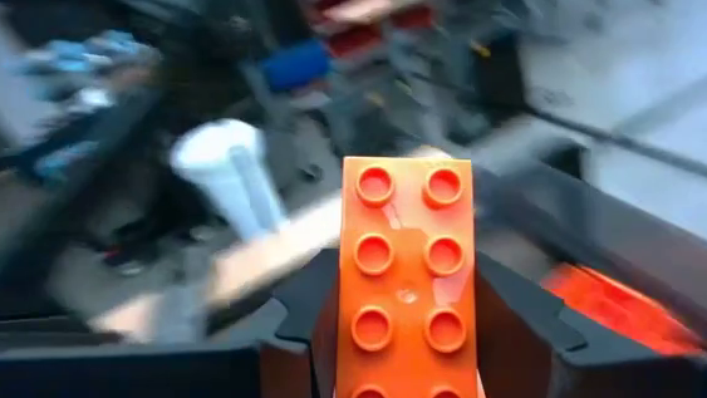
Could you estimate how far the oblong orange block @ (408, 281) is from the camera?
A: 0.1 feet B: 0.3 feet C: 0.6 feet D: 0.2 feet
B
Let me know the depth of point (408, 4).
A: 5.1 feet B: 1.9 feet C: 8.4 feet D: 3.1 feet
C
I wonder if point (296, 6) is further away from the camera than point (589, 124).
A: No B: Yes
B
What's the distance from my viewpoint to point (284, 192)?
A: 8.0 feet B: 17.0 feet
A
point (551, 391) or point (687, 109) nearer to camera
A: point (551, 391) B: point (687, 109)
A
How far is the oblong orange block @ (408, 281) from point (284, 192)?
A: 7.9 feet B: 4.2 feet
A
What distance separates point (579, 20) from the camera?
A: 6.0 feet B: 3.5 feet C: 10.4 feet
C
